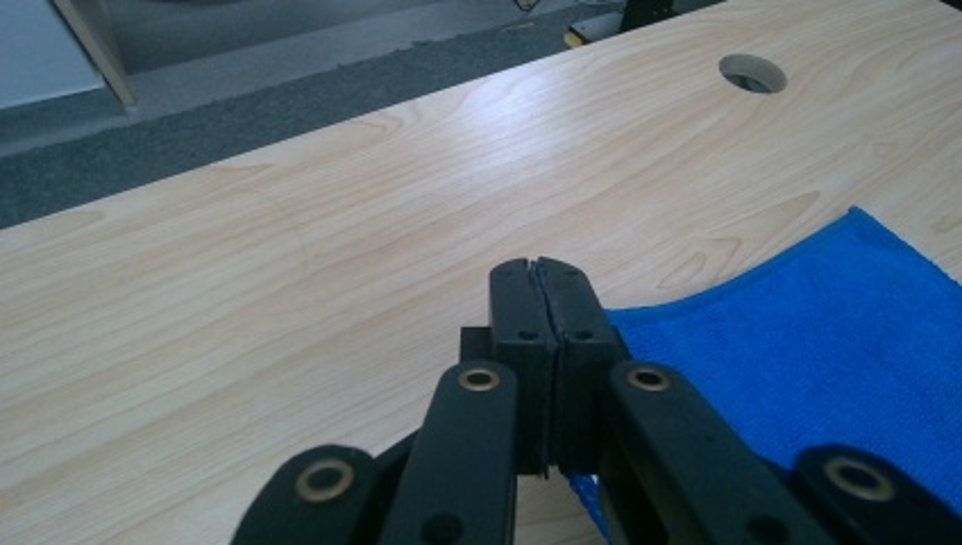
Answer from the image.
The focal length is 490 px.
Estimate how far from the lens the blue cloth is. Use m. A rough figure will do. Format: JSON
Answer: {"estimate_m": 0.23}
